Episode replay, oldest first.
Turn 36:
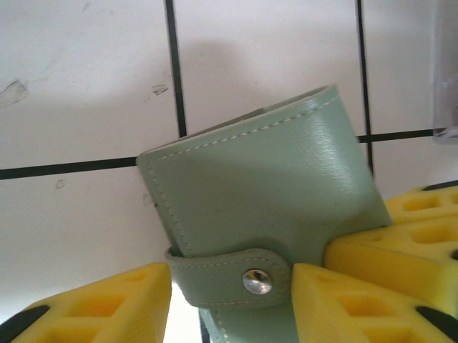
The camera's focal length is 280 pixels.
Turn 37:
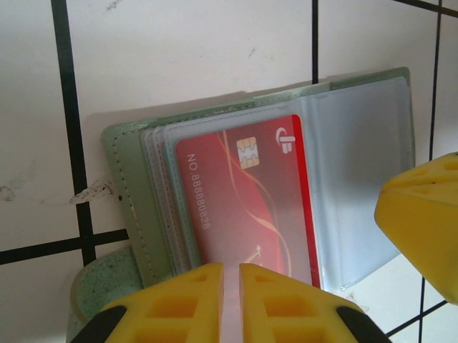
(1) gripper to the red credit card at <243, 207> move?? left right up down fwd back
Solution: right: 0.4 cm, up: 1.3 cm and forward: 2.1 cm
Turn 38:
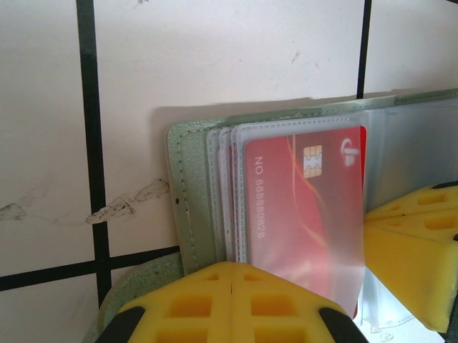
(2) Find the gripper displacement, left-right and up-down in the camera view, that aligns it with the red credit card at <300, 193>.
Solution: right: 2.4 cm and up: 2.2 cm
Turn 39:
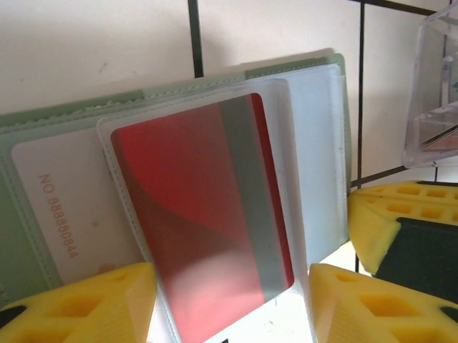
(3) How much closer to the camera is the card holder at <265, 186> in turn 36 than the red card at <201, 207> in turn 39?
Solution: 2.1 cm
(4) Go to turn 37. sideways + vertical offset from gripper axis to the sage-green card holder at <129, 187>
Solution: left: 3.4 cm and up: 2.6 cm
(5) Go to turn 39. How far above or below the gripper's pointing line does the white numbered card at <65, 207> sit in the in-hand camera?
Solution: up: 2.5 cm
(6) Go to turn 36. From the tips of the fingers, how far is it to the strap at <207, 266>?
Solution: about 0.9 cm
